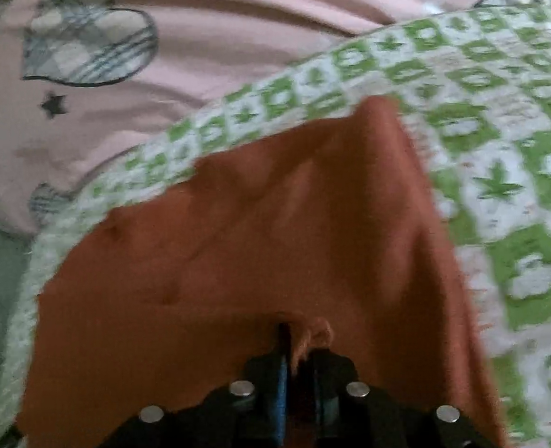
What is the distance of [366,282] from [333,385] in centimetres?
5.5

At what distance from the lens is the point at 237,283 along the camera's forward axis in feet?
0.55

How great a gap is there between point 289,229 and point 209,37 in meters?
0.25

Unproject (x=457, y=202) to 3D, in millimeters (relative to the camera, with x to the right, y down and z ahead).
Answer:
(90, -13, 125)

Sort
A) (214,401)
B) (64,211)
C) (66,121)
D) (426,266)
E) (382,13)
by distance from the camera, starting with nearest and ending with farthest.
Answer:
(214,401), (426,266), (382,13), (66,121), (64,211)

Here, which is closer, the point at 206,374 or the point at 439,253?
the point at 439,253

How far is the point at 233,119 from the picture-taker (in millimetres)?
291

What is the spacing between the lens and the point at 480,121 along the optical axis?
0.445 feet

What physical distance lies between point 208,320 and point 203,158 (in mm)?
140

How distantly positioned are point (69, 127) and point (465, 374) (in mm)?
469

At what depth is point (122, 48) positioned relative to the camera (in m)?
0.26

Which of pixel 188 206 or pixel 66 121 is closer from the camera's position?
pixel 188 206

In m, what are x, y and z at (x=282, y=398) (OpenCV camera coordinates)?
(0.001, 0.050, 0.075)

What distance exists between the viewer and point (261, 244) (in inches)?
6.62

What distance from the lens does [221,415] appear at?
6.4cm

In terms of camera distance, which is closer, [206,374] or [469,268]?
[469,268]

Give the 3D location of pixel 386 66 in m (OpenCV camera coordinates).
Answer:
(0.096, -0.145, 0.223)

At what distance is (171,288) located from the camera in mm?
196

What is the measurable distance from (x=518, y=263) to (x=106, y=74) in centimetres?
41.4

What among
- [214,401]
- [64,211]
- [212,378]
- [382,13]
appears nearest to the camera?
[214,401]

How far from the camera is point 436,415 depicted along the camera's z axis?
0.187 ft

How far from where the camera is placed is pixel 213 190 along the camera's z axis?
0.22 metres

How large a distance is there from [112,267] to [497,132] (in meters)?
0.32
